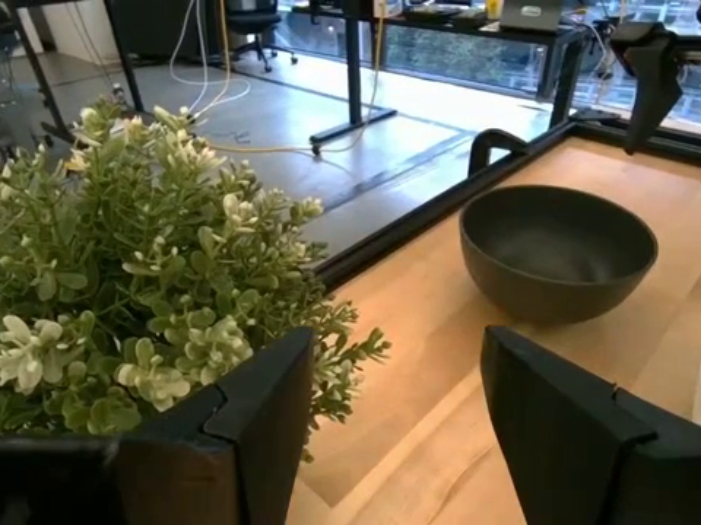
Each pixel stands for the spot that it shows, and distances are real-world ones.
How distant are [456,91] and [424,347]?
389.3 cm

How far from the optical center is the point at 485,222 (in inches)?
17.15

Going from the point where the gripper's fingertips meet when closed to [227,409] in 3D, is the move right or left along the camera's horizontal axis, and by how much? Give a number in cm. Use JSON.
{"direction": "left", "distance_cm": 2.9}

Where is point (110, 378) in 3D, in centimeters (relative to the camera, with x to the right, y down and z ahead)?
(-8.1, 3.9, 16.0)

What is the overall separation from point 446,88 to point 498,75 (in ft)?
1.422

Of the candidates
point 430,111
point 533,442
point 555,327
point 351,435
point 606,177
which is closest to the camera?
point 533,442

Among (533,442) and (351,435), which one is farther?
(351,435)

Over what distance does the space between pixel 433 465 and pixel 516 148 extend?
492mm

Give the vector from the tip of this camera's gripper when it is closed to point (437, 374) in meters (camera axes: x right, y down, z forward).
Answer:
(0.055, 0.065, 0.251)

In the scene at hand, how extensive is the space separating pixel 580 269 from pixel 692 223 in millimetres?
214

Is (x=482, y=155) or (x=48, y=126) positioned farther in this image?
(x=48, y=126)

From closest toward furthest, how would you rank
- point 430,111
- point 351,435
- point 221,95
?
point 351,435, point 430,111, point 221,95

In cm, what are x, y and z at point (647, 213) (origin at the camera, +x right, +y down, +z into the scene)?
(34.9, -5.8, 54.6)

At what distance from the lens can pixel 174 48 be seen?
13.487 ft

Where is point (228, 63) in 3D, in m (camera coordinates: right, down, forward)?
(-1.063, -1.739, 4.139)

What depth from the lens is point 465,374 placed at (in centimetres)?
35.9

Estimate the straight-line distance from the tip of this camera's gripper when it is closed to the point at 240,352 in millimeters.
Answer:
68

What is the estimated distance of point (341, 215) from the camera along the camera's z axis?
2.302m

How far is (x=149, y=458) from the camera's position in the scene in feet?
0.133

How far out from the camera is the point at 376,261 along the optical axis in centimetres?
48.4

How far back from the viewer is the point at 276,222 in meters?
0.232

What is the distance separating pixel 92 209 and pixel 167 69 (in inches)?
195.93

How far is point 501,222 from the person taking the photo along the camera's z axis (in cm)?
44.3

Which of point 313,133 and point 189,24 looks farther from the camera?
point 189,24

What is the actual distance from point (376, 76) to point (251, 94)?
3.447 feet

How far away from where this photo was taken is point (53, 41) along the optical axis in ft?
13.126

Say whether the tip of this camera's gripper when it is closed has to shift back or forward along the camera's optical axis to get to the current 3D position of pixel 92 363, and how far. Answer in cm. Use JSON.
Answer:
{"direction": "forward", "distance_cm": 4.9}
